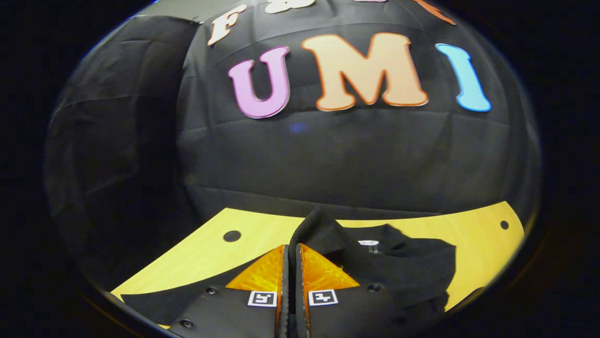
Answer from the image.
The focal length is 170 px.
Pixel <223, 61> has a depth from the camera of 0.551 meters.
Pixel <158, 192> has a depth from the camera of 0.652 meters.
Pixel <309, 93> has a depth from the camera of 0.501 meters.
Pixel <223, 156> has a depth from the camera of 0.681 meters.
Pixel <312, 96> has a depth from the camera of 0.502 meters.
